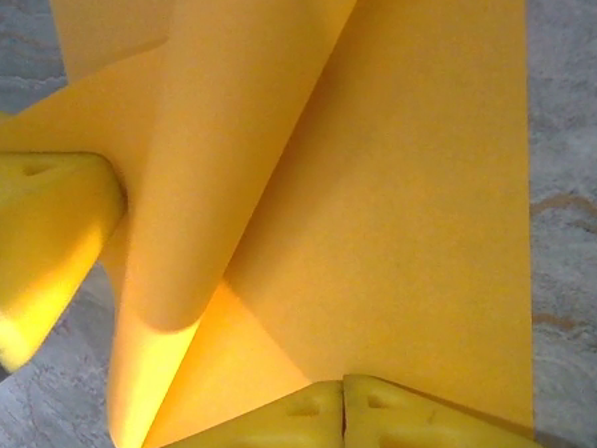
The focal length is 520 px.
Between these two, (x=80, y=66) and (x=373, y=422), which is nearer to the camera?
(x=373, y=422)

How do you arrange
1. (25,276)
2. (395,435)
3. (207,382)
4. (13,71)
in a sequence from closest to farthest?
(395,435)
(25,276)
(207,382)
(13,71)

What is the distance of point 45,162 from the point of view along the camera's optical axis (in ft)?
0.33

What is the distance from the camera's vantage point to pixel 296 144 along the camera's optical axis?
86mm

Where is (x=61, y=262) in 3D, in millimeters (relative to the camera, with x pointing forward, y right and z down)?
(100, -43, 7)

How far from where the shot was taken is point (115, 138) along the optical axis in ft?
0.35

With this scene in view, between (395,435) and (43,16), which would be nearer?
(395,435)

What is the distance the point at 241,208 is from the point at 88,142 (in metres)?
0.04

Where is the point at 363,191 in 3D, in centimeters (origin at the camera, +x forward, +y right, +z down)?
(8.0, 1.0, -0.5)

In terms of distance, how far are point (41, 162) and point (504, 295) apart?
8.5cm

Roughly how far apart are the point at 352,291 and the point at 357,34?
0.04 meters

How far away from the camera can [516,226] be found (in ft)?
0.22

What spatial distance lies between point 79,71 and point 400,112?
0.269 ft

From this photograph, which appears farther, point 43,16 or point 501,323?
point 43,16

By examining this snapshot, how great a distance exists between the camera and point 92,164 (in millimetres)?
104

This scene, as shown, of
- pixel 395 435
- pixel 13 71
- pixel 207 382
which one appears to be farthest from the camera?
pixel 13 71

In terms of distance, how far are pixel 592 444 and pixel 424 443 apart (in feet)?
0.08

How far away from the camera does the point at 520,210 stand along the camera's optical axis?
67 millimetres

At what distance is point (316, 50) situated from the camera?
0.07 meters

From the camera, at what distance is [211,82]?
0.253 feet

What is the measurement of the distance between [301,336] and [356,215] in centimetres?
2.8

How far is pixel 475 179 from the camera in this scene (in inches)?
2.74

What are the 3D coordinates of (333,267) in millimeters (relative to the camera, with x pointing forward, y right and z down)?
(88, 6, 7)
